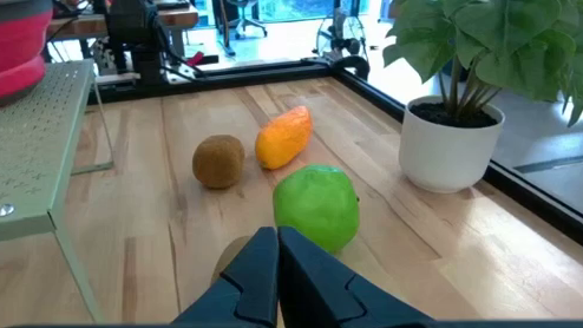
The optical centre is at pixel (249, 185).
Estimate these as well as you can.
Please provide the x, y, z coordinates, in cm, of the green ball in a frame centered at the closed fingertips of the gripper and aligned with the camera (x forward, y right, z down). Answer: [20.0, 4.5, -0.3]
